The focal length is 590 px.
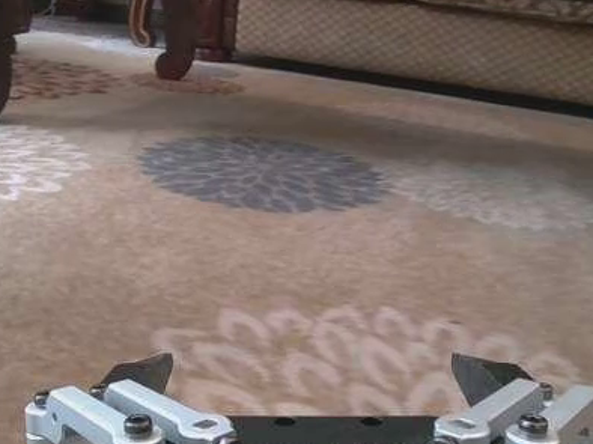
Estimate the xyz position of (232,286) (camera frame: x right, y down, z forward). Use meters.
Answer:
(-0.057, 0.058, 0.523)

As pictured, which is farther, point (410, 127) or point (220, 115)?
point (410, 127)

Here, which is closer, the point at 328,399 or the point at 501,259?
the point at 328,399

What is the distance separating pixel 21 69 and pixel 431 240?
1177mm

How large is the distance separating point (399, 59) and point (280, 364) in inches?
61.99

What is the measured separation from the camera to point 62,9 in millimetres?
3011

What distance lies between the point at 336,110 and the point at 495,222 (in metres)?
0.70

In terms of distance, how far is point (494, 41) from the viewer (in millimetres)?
1747

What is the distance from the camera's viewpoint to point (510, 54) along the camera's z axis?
175.0 cm

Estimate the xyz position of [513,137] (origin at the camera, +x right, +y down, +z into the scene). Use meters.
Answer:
(0.493, -0.191, 1.346)

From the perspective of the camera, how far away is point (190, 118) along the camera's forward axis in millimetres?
1148

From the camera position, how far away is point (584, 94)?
5.701 ft

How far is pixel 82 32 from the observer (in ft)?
7.76

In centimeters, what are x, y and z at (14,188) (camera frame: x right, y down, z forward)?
(-33.3, -3.9, 68.8)

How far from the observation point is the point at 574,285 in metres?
0.61

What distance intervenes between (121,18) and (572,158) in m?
2.44

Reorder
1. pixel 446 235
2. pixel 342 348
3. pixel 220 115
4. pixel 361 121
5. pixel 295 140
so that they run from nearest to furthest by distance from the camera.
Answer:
pixel 342 348, pixel 446 235, pixel 295 140, pixel 220 115, pixel 361 121

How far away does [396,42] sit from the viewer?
1.82 m

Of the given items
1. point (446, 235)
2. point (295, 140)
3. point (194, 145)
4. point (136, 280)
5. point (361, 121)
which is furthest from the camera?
point (361, 121)

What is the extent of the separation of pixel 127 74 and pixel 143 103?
36.9 centimetres

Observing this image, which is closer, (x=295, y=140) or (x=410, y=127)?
(x=295, y=140)

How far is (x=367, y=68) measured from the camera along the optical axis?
73.68 inches

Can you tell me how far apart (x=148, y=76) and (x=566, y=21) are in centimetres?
118.0
